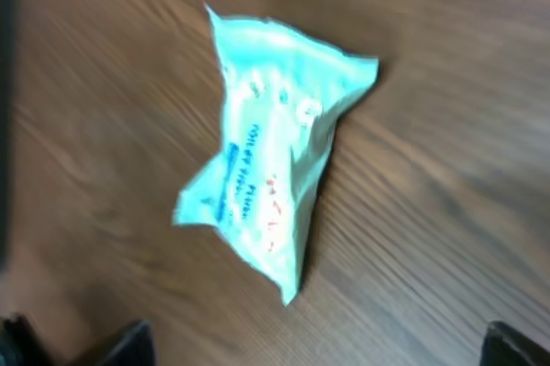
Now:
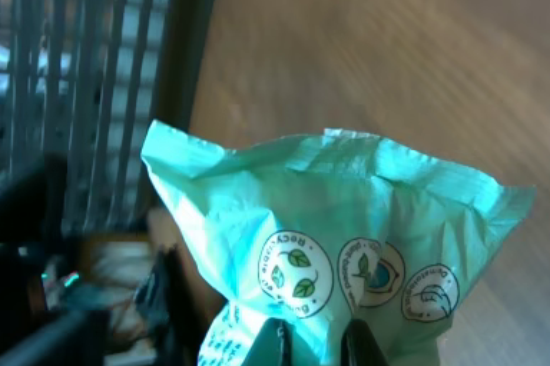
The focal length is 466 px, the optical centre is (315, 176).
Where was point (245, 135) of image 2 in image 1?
[83, 183]
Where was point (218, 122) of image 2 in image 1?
[47, 173]
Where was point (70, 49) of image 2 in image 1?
out of view
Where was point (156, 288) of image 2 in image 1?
[8, 364]
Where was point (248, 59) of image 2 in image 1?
[70, 105]
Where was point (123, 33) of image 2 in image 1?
out of view
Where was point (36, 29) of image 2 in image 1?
out of view
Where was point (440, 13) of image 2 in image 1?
hidden
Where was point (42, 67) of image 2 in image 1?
out of view
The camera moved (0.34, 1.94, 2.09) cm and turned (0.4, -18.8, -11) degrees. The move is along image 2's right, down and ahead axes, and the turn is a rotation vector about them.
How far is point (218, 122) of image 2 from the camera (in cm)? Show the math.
In image 1: (47, 173)
Lens distortion: small
Without the rotation = (47, 173) rotated by (-0.4, 18.8, 11) degrees = (227, 145)
Disparity in y = 145 - 122 = 23 px
Pixels from centre = 145 - 176 = -31 px
Depth = (focal length * move down - pixels from centre * move ahead) / disparity = (466 * 1.94 - (-31) * 2.09) / 23 = (904.04 - (-64.79)) / 23 = 968.83 / 23 = 42.1 cm
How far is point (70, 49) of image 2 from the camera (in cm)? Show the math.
In image 1: out of view, so can't triangulate
Depth ≈ 40.9 cm
